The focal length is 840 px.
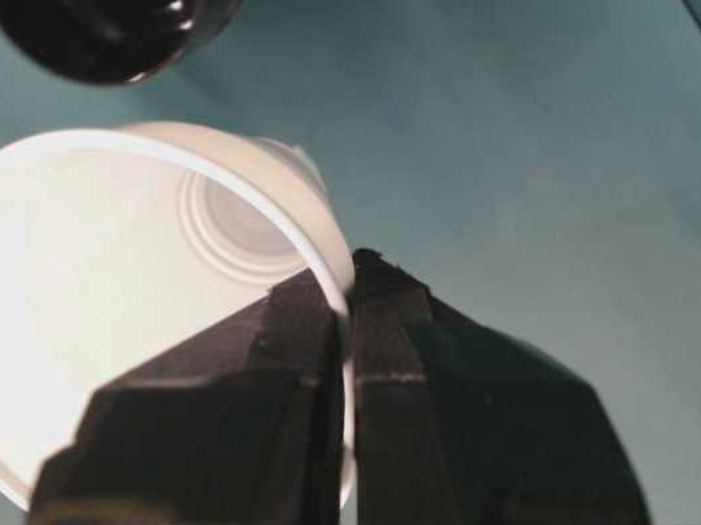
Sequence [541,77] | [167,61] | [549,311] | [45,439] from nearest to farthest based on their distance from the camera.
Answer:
1. [45,439]
2. [167,61]
3. [541,77]
4. [549,311]

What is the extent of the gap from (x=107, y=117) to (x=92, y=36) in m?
0.05

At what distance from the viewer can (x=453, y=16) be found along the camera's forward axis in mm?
300

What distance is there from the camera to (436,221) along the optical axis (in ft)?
1.10

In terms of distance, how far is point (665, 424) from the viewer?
1.157 feet

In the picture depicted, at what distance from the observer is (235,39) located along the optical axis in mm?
317

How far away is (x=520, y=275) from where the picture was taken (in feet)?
1.11

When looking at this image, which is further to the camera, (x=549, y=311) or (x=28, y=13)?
(x=549, y=311)

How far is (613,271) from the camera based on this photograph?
1.082ft

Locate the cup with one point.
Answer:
(112, 284)

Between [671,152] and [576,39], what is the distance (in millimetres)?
56

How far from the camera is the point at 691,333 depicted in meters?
0.33

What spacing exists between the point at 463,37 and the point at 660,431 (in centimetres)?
18.9

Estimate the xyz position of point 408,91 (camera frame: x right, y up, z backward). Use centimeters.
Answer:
(2.2, 6.4, -31.4)

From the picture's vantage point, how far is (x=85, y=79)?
26.4 centimetres

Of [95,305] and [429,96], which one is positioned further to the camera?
[429,96]

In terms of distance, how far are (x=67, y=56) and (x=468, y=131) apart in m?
0.14

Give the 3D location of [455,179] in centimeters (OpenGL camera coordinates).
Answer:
(4.1, 3.3, -32.6)
